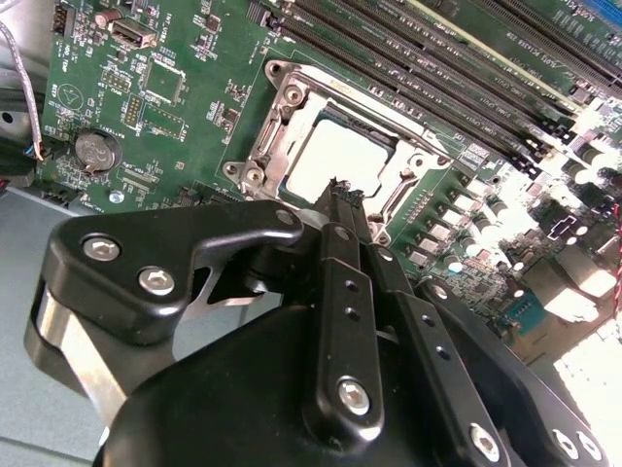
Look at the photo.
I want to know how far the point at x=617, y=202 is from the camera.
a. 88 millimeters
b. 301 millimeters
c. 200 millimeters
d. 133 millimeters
c.

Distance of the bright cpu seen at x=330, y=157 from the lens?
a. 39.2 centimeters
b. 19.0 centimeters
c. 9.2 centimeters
b.

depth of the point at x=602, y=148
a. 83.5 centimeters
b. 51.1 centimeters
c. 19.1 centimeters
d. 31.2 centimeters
c.

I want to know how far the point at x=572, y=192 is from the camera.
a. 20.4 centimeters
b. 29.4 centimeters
a.

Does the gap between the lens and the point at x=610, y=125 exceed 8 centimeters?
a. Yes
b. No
a.

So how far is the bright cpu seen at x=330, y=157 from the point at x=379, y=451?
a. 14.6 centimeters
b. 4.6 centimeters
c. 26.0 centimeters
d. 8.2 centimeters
a.

